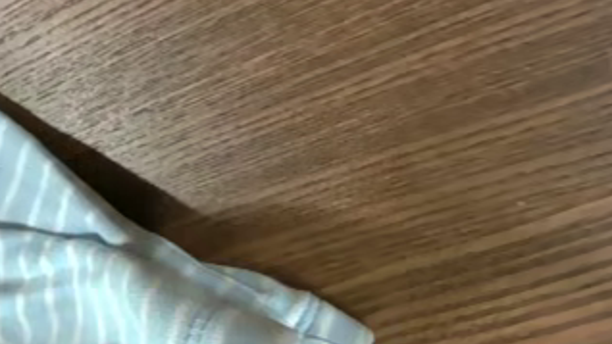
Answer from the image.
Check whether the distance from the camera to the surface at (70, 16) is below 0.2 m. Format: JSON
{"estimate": true}
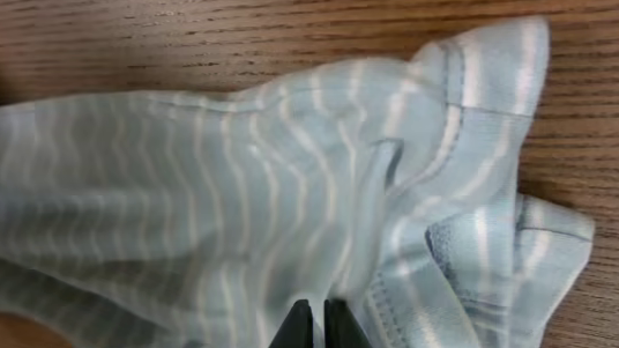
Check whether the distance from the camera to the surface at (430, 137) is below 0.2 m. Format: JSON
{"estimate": true}
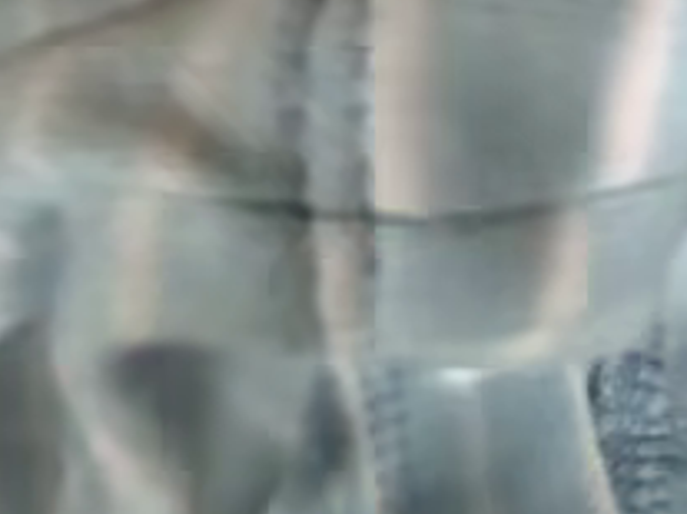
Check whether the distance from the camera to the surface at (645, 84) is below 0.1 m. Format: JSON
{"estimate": true}
